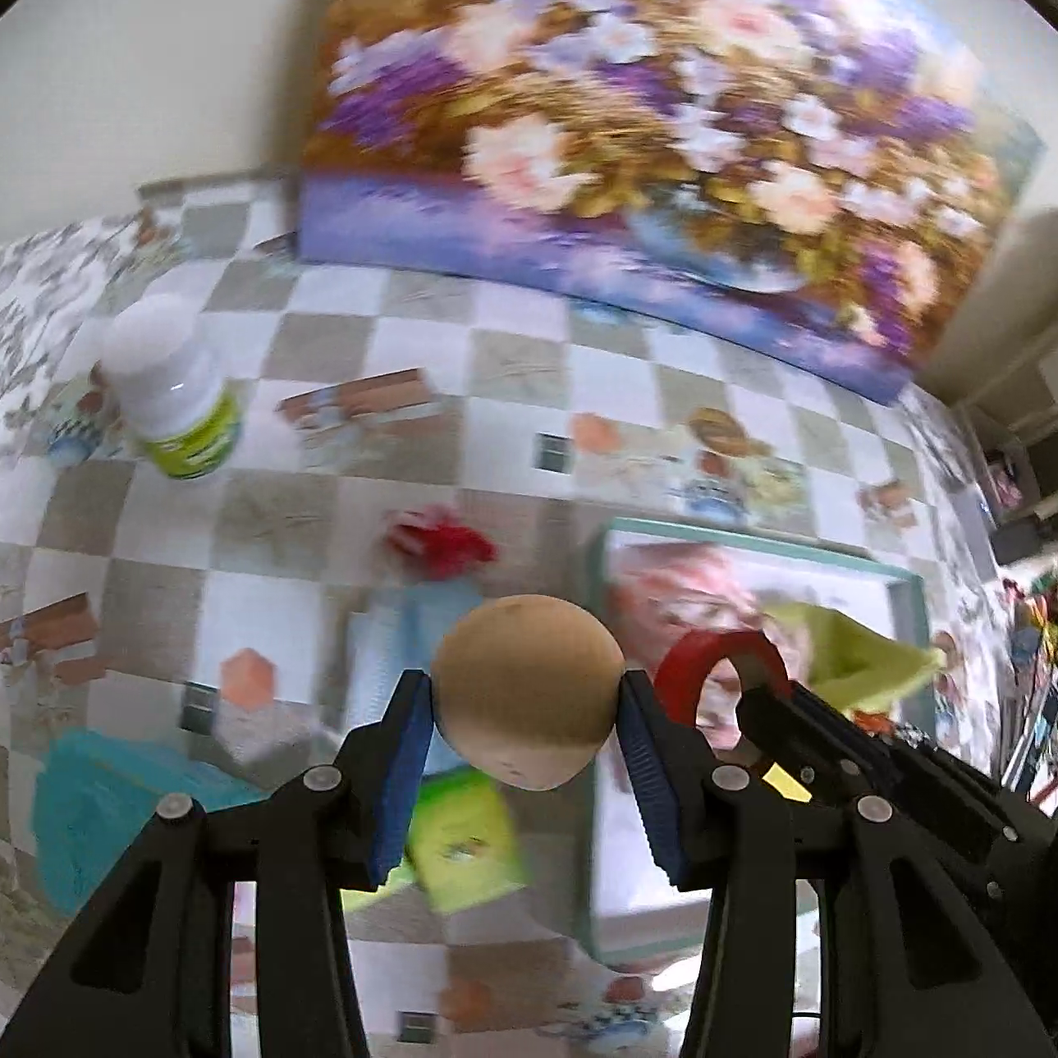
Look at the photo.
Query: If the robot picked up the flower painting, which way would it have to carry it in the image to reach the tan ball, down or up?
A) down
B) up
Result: A)
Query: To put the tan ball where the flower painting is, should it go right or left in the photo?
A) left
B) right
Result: B)
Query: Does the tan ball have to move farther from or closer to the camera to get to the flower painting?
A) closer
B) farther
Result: B)
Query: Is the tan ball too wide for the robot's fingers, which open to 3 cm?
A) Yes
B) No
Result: A)
